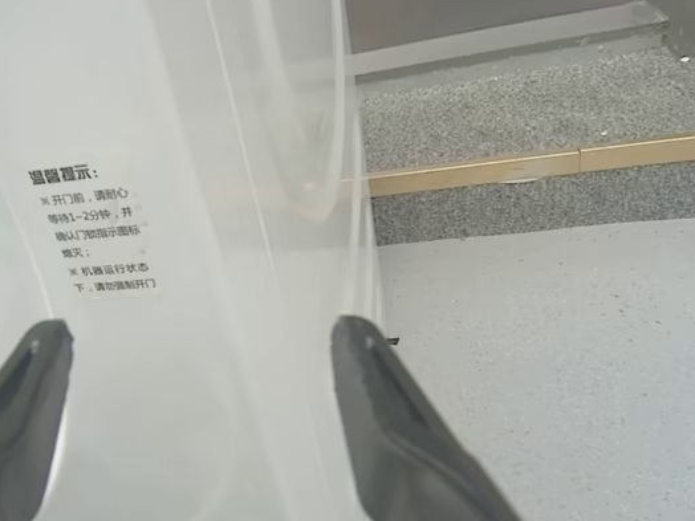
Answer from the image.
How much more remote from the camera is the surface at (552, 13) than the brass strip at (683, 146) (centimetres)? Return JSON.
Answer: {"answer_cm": 22.3}
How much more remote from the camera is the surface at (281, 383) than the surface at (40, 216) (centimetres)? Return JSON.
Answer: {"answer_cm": 7.8}
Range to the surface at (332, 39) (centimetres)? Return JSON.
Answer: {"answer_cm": 46.9}
